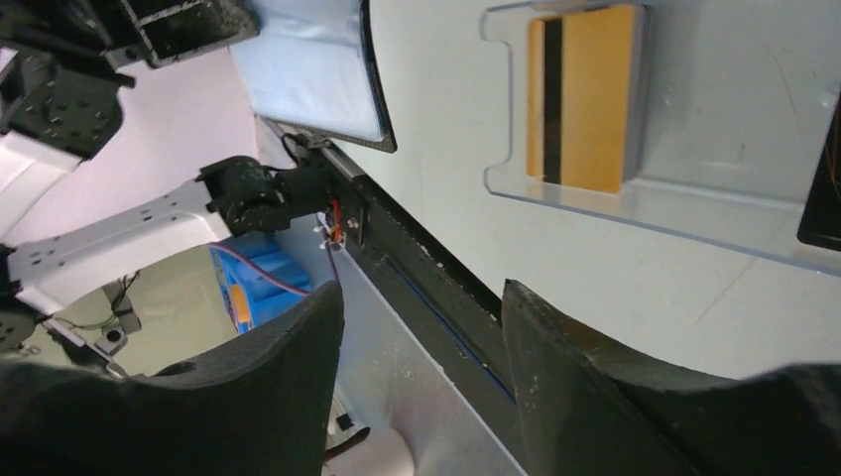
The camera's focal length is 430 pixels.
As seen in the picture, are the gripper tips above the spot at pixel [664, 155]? no
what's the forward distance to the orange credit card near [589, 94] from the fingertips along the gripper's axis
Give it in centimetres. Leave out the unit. 10.7
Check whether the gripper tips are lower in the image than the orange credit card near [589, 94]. yes
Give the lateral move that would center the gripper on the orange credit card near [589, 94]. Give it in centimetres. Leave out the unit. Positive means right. 8.2
